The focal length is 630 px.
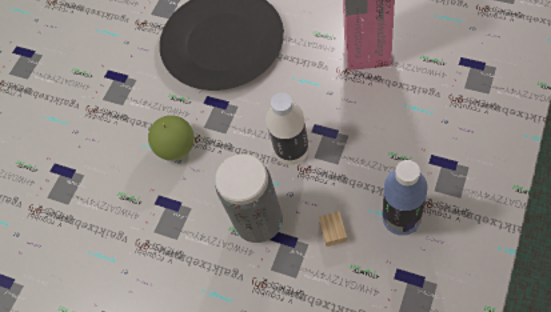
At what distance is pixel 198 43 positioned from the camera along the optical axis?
3.667 feet

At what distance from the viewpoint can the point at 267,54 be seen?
107.8 centimetres

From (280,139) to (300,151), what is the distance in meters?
0.055

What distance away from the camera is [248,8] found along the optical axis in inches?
44.58

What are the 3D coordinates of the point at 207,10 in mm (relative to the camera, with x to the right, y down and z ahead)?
(-122, -261, 1145)

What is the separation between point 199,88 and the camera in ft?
3.476

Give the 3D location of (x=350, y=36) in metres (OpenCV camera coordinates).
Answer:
(0.115, -0.184, 0.977)

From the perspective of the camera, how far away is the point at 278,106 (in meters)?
0.876

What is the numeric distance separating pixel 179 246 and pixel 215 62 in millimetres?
332

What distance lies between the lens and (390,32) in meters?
0.972

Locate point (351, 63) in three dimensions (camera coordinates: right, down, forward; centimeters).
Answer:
(12.5, -15.2, 103.7)

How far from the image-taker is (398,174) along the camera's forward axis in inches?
30.96

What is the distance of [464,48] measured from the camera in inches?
41.21

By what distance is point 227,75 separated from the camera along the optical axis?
3.513 feet
